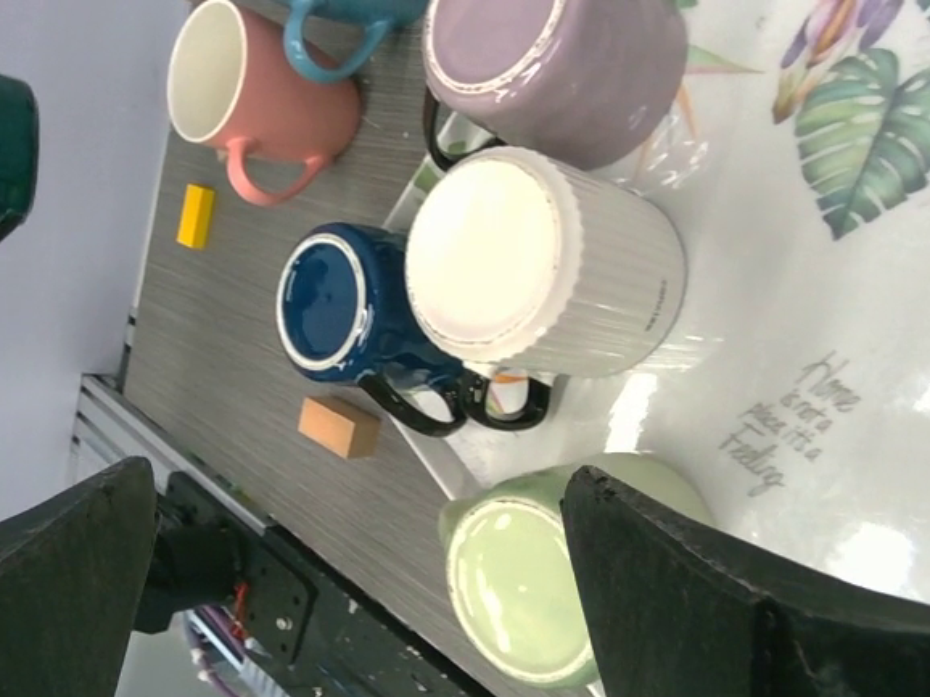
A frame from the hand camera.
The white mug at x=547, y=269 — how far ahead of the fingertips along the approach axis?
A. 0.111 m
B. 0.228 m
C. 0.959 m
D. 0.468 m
A. 0.111 m
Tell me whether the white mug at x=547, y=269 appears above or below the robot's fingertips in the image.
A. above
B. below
A. above
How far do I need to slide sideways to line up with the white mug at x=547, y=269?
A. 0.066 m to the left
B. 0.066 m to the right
B. 0.066 m to the right
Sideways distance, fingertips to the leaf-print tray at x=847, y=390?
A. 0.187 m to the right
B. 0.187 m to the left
A. 0.187 m to the right
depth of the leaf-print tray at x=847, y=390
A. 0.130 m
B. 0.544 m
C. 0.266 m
C. 0.266 m
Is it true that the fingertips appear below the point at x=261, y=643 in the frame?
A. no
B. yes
A. no
